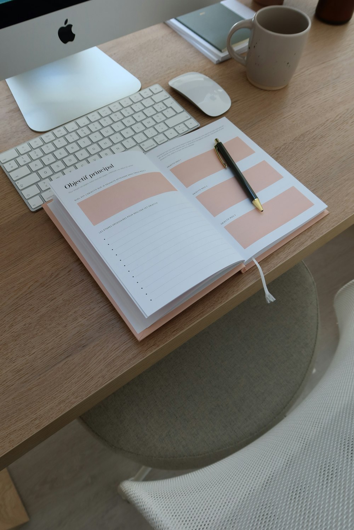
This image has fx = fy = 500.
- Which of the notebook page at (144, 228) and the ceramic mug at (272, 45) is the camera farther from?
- The ceramic mug.
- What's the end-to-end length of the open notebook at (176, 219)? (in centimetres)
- Roughly 30.2 centimetres.
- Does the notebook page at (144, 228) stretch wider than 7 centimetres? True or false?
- True.
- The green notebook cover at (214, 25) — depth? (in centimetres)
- Roughly 88.8 centimetres.
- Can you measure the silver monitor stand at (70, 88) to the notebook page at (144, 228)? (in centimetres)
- Roughly 33.5 centimetres.
